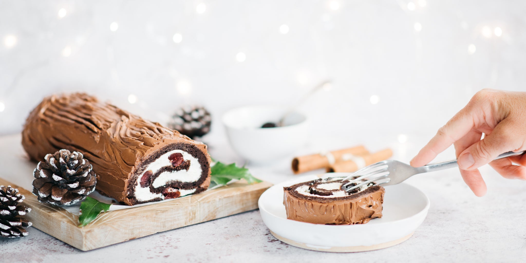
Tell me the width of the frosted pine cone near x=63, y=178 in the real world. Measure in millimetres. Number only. 59
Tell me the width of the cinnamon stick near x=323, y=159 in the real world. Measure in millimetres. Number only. 19
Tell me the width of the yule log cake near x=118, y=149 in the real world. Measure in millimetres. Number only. 86
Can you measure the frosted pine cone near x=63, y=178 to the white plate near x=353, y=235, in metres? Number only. 0.275
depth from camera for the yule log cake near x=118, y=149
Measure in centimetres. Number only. 66.7
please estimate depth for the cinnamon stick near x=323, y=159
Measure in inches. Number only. 32.8
